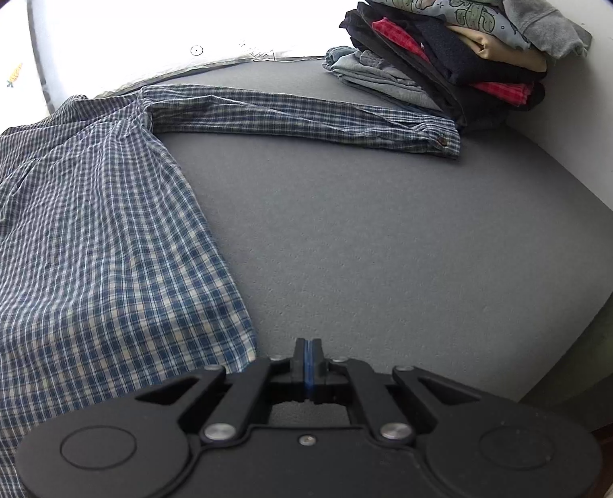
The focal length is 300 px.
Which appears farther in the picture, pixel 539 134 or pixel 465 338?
pixel 539 134

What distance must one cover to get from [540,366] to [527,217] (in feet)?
0.56

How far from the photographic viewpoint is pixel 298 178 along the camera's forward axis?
0.858ft

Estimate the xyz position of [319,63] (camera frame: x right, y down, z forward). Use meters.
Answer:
(0.026, -0.412, 0.571)

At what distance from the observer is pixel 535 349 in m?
0.16

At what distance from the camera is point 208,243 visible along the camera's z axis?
7.50 inches

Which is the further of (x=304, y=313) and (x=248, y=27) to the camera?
(x=248, y=27)

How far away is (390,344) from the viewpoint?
0.16m

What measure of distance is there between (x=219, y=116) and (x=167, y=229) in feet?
0.56

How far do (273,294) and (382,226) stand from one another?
0.10 m

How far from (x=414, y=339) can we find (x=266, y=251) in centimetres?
11.3

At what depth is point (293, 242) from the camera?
210mm

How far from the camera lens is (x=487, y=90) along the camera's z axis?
28.8cm

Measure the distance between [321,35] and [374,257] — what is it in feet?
2.04

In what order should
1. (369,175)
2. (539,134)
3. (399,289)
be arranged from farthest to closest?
(539,134), (369,175), (399,289)

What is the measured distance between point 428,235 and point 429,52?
0.28 metres

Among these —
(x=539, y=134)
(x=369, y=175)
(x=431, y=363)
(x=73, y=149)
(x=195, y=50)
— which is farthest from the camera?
(x=195, y=50)

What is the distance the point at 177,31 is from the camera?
1.481 feet

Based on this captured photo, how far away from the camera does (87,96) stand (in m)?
0.43

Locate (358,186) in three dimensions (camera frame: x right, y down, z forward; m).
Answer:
(0.046, -0.055, 0.258)

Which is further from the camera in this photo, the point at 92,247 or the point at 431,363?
the point at 92,247

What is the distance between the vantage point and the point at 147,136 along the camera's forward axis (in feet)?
0.94

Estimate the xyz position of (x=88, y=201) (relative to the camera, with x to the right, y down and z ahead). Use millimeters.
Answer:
(-214, -51, 236)
